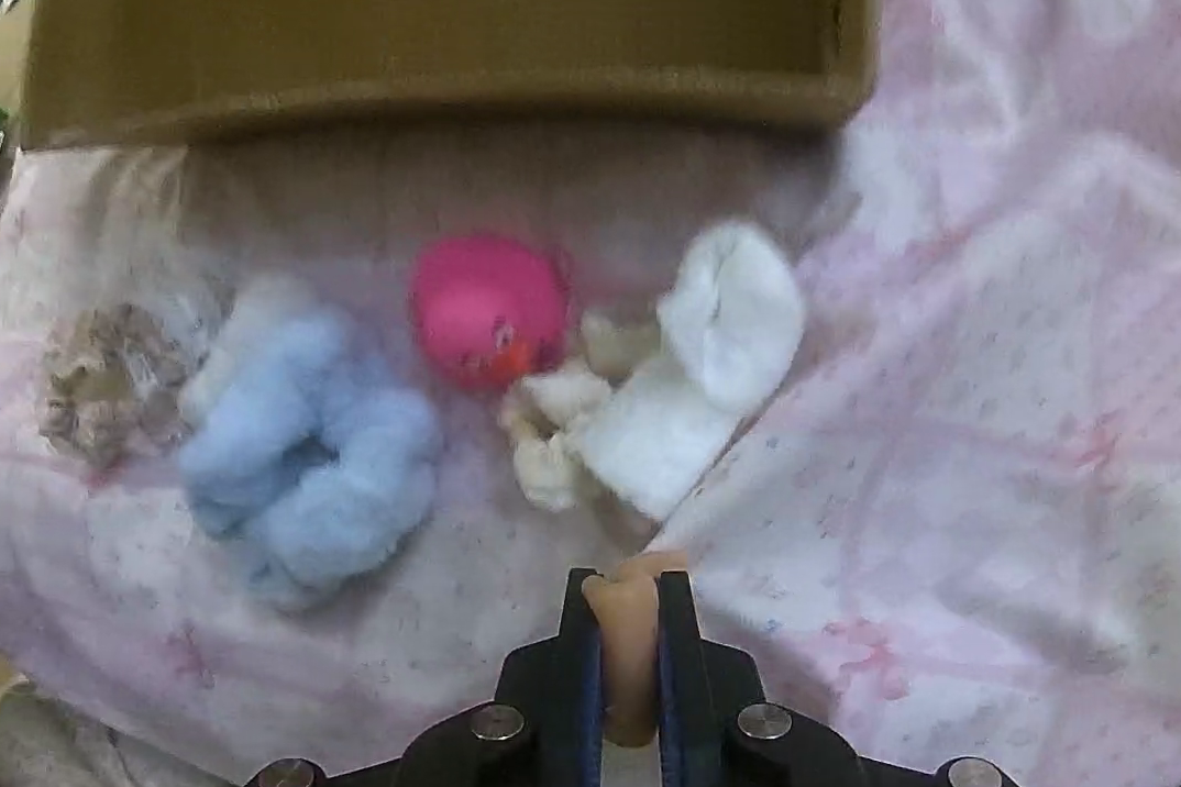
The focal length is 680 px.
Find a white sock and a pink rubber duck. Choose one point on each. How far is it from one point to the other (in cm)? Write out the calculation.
White sock: at (724, 339), depth ≈ 18.8 cm
Pink rubber duck: at (485, 311), depth ≈ 20.3 cm
Offset across the image ≈ 7.2 cm
Depth offset = 20.3 - 18.8 = 1.5 cm
Total distance = √(offset across the image² + depth offset²) = √(7.2² + 1.5²) = 7.4 cm
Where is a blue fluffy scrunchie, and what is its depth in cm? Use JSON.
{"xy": [307, 431], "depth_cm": 20.4}
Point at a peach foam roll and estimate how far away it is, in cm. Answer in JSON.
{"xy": [627, 651], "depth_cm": 10.5}
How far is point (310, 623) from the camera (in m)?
0.23
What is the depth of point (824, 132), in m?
0.21
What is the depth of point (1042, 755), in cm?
17.4
